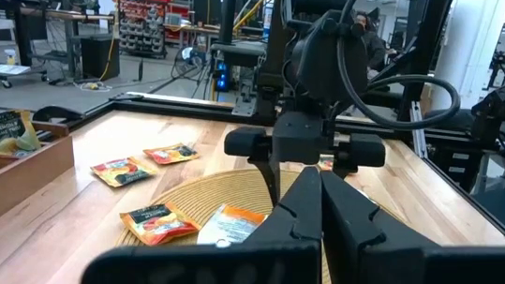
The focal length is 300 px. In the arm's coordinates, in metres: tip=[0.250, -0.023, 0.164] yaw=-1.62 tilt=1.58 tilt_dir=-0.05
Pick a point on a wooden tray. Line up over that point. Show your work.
Wooden tray: at (24, 173)
Going straight down, the gripper lands: below the picture
Gap right in the picture ≈ -0.324 m
Gap up in the picture ≈ 0.233 m
Picture right, in the arm's axes = (cos(yaw), sin(yaw)) = (cos(-1.62), sin(-1.62)) = (-0.049, -0.999)
Picture up, in the arm's axes = (-sin(yaw), cos(yaw)) = (0.999, -0.049)
Move = gap right × picture right + gap up × picture up = -0.324 × (-0.049, -0.999) + 0.233 × (0.999, -0.049) = (0.249, 0.312) m
Target = tip + move = (0.250, -0.023) + (0.249, 0.312) = (0.499, 0.289) m
Distance to move = √(0.249² + 0.312²) = 0.399 m
Lined up already (within 0.02 m)? 0.399 ≥ 0.02, so no
